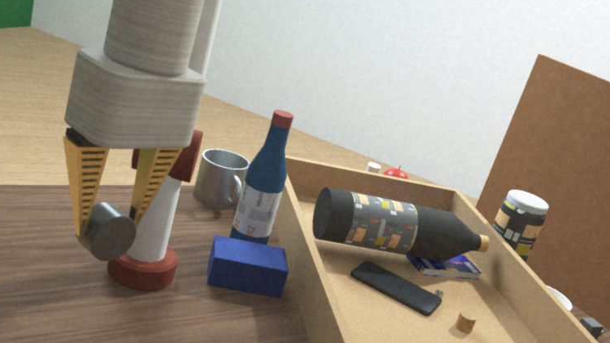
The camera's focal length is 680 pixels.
Please tell me the depth of the block @ <592, 327> as seen from the camera.
Options: 195.6 centimeters | 110.0 centimeters
-> 110.0 centimeters
Depth reading at the phone @ <396, 288>?
Options: 59.1 centimeters | 106.4 centimeters
-> 106.4 centimeters
Depth of the cylinder @ <466, 321> from the viewer?
Options: 100.6 centimeters | 241.3 centimeters | 65.0 centimeters | 155.8 centimeters
-> 100.6 centimeters
Estimate the distance between the camera and the spot at pixel <32, 295>.
Options: 49.4 centimeters | 81.3 centimeters
-> 81.3 centimeters
